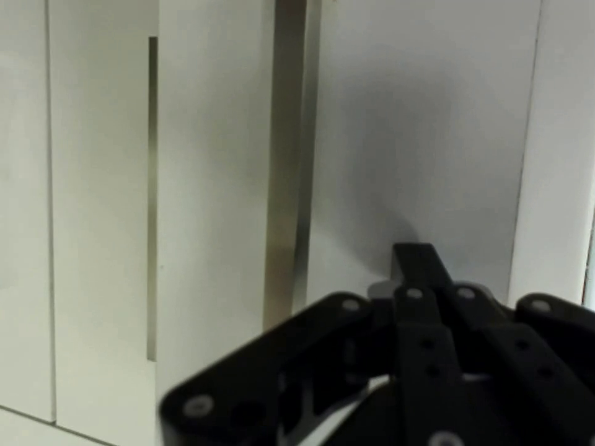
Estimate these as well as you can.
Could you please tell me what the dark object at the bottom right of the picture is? A black gripper
Camera-to-pixel column 222, row 227 range? Reply in plain English. 20.1 centimeters from the camera.
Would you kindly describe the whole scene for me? The view is a close-up of flat, white panels that look like cabinet or drawer fronts, with thin seams between them. Long metallic strips run up and down the picture, one near the middle and a narrower one to the left. A black mechanical gripper reaches in from the bottom right and casts a soft shadow on the white surface.
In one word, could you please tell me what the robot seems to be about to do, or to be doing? Opening
